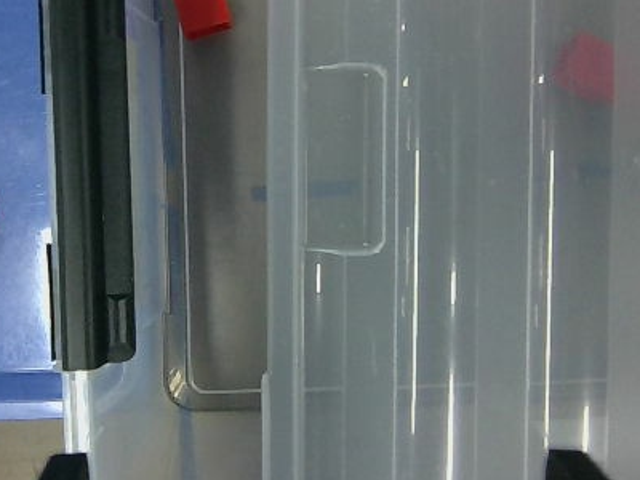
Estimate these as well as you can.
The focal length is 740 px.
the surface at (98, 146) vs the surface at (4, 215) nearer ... the surface at (98, 146)
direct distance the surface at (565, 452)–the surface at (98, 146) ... 9.4 inches
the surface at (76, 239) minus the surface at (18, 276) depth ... -6.6 inches
